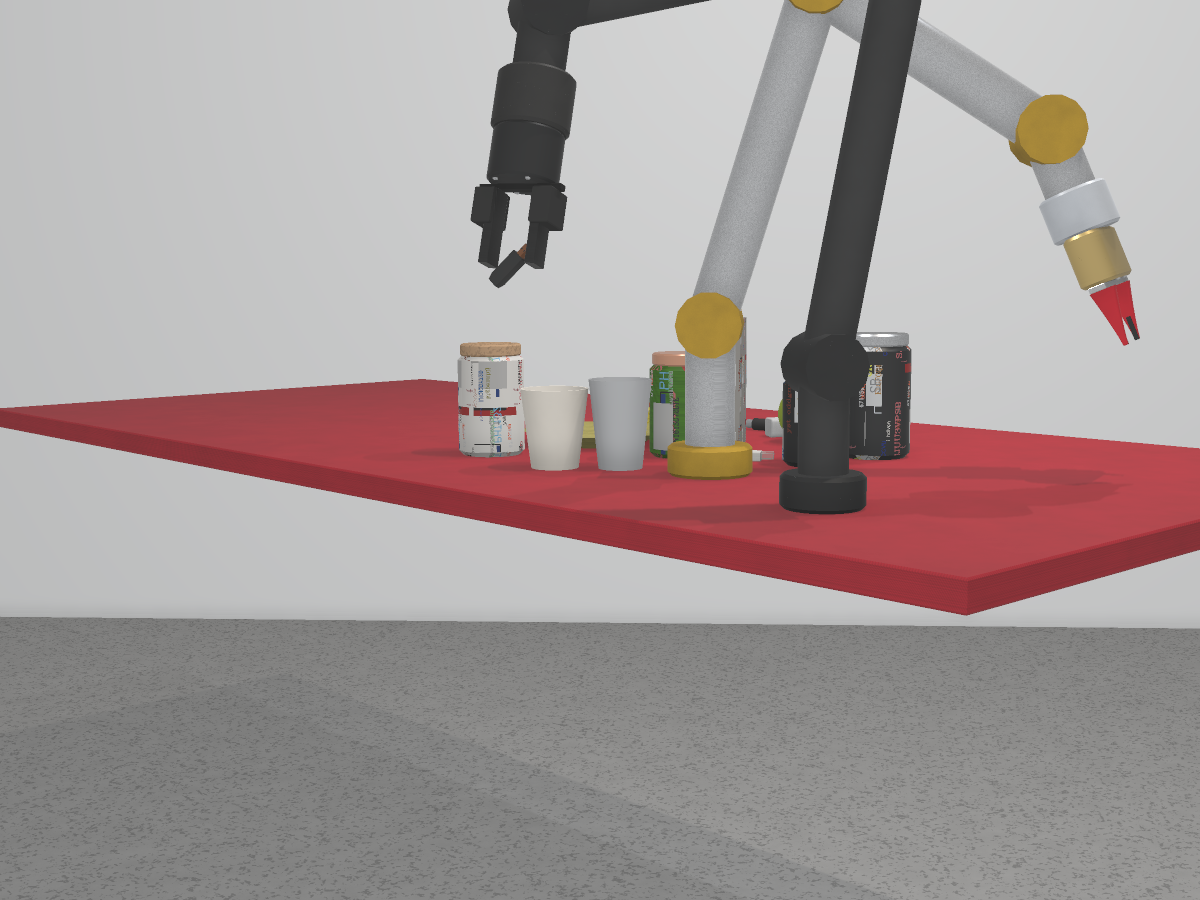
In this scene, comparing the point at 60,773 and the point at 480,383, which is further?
the point at 60,773

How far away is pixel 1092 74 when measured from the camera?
13.679 ft

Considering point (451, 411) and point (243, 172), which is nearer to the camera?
point (451, 411)

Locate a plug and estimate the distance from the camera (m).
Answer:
(508, 267), 1.393 m

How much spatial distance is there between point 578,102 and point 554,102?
295.7 cm

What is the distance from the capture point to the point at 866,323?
14.084 feet

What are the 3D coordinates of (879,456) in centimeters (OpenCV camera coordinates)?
(34.0, 0.8, 184.5)

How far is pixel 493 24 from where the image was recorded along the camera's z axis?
425.7 cm

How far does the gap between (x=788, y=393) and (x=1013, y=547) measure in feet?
1.762

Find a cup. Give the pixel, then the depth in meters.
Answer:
(554, 425), 1.763 meters

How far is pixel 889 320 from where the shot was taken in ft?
14.067

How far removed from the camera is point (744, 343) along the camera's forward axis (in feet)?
6.582

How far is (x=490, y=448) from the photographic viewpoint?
6.207 feet

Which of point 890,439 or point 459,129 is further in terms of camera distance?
point 459,129

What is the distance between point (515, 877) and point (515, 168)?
1587 mm

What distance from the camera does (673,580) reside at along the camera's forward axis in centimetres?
442.1

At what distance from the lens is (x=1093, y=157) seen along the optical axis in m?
4.197

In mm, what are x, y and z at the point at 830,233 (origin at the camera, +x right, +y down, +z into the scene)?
(221, -208, 1456)

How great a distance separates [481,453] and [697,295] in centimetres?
38.0
